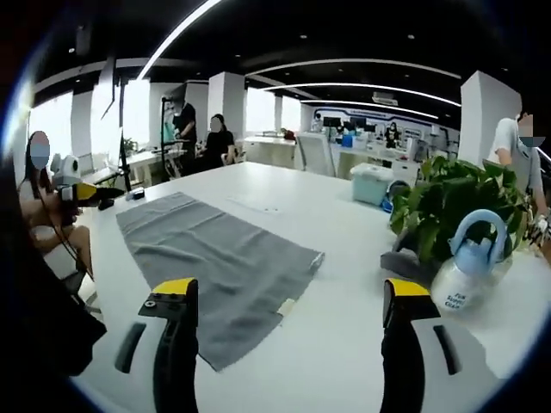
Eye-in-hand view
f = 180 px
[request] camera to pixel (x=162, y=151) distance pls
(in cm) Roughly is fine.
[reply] 170 cm.
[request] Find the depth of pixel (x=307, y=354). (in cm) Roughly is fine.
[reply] 19 cm.
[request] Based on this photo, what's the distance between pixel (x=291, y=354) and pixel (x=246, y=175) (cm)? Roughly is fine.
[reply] 93 cm.
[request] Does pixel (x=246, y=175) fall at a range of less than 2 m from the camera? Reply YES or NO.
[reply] YES.
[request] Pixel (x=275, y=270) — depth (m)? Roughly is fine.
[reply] 0.36 m.
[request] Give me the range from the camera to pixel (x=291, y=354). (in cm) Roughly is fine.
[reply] 19 cm.
